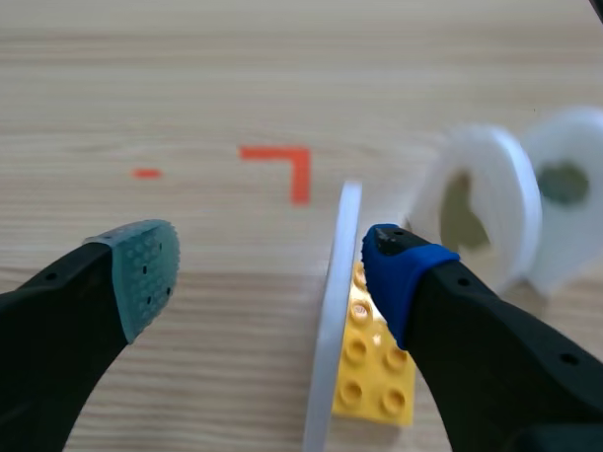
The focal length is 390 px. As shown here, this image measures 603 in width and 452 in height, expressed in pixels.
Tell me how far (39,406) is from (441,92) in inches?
11.01

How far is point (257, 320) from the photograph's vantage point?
19.5 cm

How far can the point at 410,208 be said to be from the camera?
226 mm

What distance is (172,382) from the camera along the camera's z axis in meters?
0.181

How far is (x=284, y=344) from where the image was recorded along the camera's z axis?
7.46 inches

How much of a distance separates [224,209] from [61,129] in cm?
13.1

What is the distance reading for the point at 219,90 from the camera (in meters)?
0.274

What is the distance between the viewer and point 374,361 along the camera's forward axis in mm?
167

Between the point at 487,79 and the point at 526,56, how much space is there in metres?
0.045

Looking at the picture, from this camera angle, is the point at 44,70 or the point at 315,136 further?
the point at 44,70

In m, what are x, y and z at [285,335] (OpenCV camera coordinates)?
(-0.008, 0.054, 0.191)

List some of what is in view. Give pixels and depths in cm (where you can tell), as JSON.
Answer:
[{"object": "yellow brick", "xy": [374, 361], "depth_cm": 16.7}, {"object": "white disc", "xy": [330, 317]}]

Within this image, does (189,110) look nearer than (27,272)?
No

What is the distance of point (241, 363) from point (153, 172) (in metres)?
0.130

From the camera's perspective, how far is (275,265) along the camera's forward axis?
20.9cm

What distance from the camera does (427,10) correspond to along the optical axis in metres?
0.318

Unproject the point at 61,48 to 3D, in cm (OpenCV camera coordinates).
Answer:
(-18.5, -13.7, 29.6)

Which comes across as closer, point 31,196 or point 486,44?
point 31,196
